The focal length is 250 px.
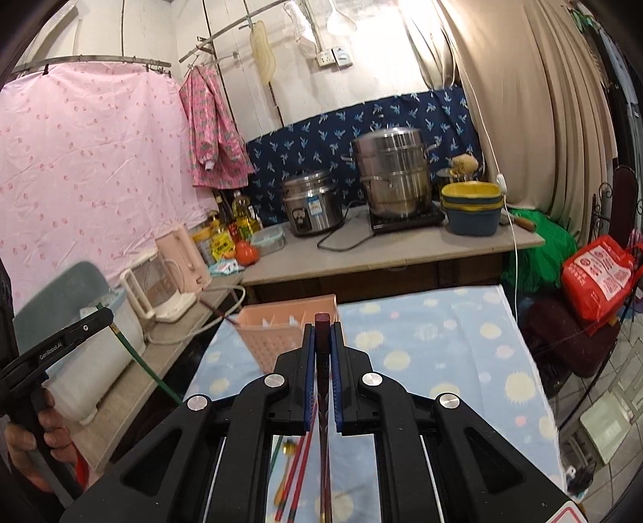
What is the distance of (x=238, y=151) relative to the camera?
1.108 m

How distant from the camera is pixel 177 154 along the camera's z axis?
40.00 inches

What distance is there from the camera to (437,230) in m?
0.816

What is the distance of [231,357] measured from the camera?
560 mm

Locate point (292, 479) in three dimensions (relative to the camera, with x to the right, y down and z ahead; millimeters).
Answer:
(-44, 304, 267)

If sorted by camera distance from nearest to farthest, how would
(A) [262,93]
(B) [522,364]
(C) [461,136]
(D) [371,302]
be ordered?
(B) [522,364] → (D) [371,302] → (C) [461,136] → (A) [262,93]

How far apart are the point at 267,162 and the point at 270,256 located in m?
0.559

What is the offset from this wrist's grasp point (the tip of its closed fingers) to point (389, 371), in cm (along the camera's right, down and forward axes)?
(11.7, 14.4, 27.9)

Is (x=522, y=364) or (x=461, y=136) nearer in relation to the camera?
(x=522, y=364)

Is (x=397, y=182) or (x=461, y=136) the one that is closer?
(x=397, y=182)

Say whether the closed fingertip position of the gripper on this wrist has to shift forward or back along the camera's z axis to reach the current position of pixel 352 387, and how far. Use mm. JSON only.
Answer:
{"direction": "back", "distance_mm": 55}

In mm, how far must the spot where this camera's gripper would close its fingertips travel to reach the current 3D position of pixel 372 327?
419

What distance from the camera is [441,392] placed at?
1.091ft

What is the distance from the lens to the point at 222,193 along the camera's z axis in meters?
1.290

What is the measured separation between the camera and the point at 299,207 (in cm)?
100.2

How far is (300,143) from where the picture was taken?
1.129 m

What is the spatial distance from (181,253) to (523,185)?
4.721 feet

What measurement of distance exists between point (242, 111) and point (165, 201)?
2.263 ft

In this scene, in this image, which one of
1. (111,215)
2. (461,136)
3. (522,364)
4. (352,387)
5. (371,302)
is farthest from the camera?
(461,136)

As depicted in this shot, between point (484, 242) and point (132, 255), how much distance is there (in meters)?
1.249

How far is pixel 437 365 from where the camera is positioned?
38.5cm

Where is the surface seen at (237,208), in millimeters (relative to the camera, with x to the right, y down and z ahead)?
(-404, -292, 1107)

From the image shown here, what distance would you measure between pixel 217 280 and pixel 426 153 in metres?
0.887

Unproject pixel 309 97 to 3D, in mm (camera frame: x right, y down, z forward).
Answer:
(-74, -919, 1090)

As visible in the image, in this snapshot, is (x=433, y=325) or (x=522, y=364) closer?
(x=522, y=364)

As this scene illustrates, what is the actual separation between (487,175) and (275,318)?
1.070 meters

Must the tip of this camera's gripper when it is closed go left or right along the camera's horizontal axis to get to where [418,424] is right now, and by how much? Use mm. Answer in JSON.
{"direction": "right", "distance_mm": 28}
